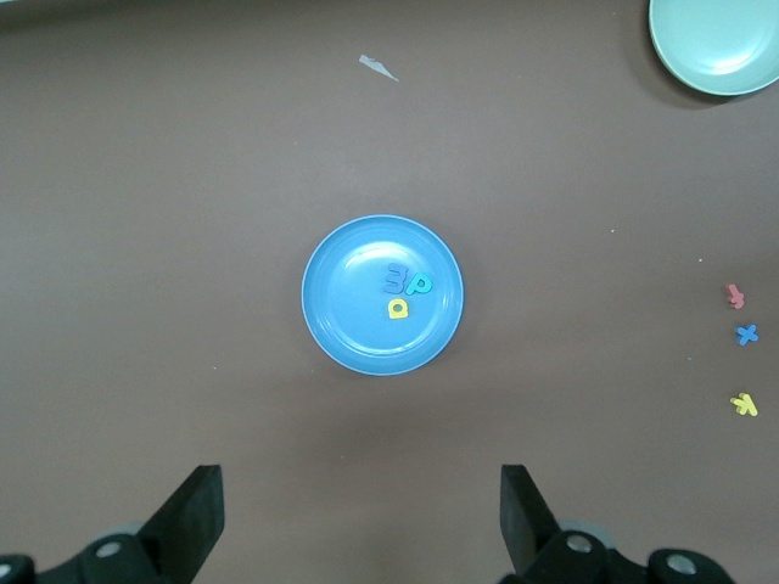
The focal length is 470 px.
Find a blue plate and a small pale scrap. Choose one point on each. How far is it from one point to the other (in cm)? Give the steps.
Blue plate: pixel (382, 280), depth ≈ 59.2 cm
Small pale scrap: pixel (366, 60), depth ≈ 57.3 cm
Difference in the image plane ≈ 26.9 cm
Depth difference = 59.2 - 57.3 = 1.9 cm
Total distance = √(difference in the image plane² + depth difference²) = √(26.9² + 1.9²) = 27.0 cm
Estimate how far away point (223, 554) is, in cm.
63.2
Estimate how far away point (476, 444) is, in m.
0.621
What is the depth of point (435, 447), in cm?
62.1
